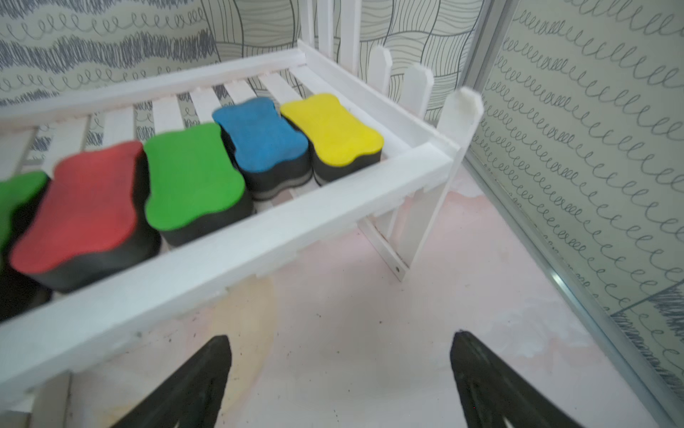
The 3D distance between point (x=409, y=389) and point (x=477, y=231) comes to 17.7 centimetres.
In camera coordinates, point (x=477, y=231) has a depth of 27.8 centimetres.
The difference in camera distance, point (x=564, y=209) minus point (x=217, y=330), is 8.6 centimetres.
Point (x=421, y=388) sits 18.4 centimetres from the camera.
